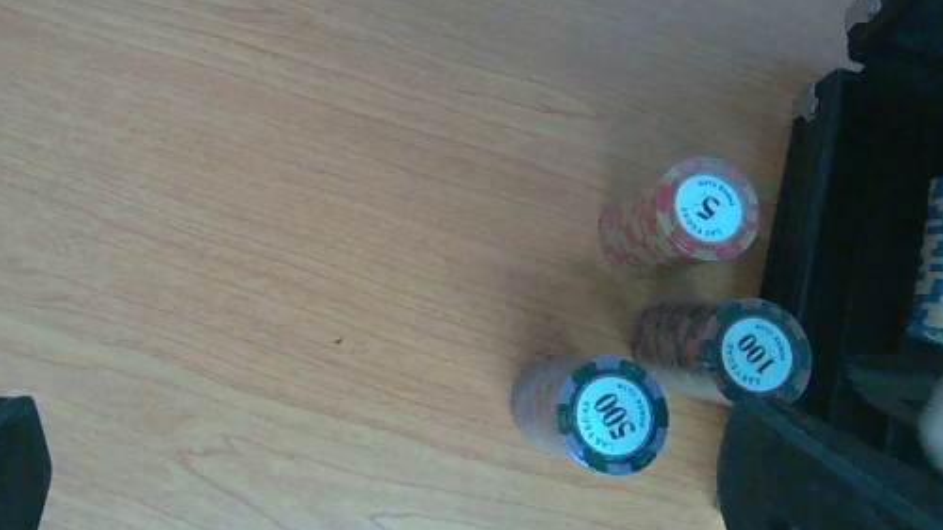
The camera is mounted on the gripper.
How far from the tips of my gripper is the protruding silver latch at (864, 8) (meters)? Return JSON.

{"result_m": 0.333}

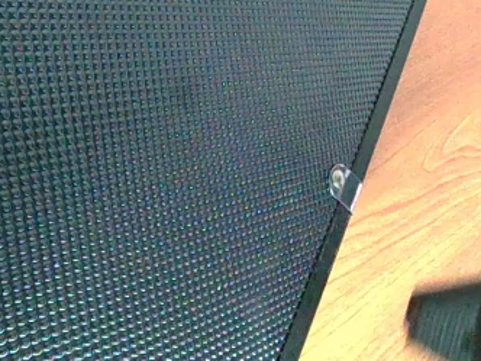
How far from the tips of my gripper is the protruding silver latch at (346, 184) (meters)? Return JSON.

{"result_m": 0.093}

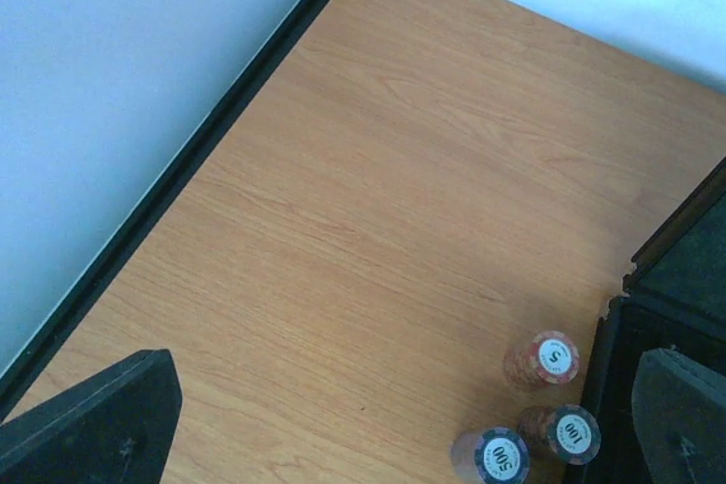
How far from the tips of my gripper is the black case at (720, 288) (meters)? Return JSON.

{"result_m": 0.427}

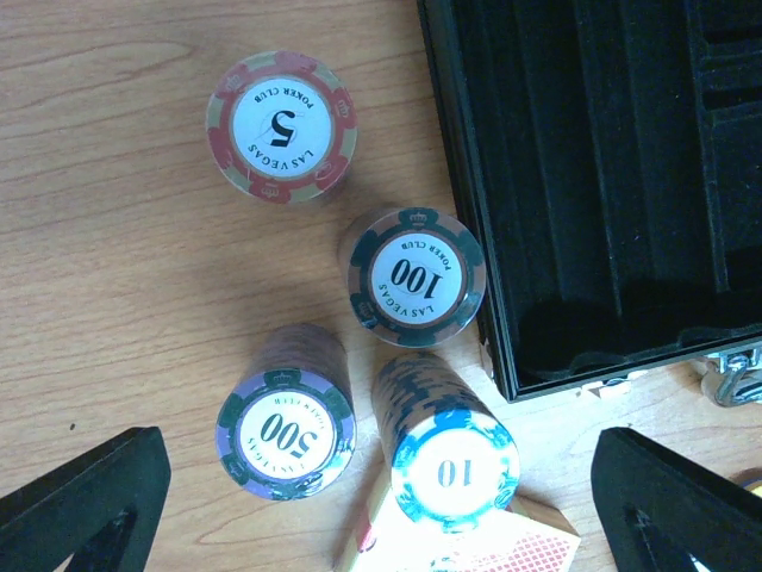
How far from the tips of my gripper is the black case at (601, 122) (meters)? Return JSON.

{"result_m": 0.164}

